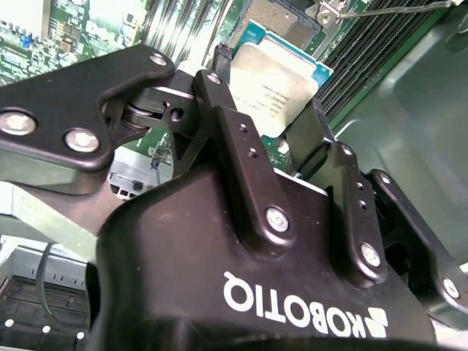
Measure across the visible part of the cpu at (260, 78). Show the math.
Physical span ≈ 4.0 cm
Opposite edges: (232, 60), (303, 106)
Apparent span = √((303 − 232)² + (106 − 60)²) = 85 px
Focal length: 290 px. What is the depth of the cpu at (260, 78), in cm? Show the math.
Depth = focal length × physical span / apparent span = 290 × 4.0 / 85 = 13.6 cm
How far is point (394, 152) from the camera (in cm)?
18.8
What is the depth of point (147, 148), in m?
0.269
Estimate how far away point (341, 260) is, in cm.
6.7
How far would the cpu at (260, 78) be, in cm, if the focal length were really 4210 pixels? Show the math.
Depth = focal length × physical span / apparent span = 4210 × 4.0 / 85 = 198.1 cm
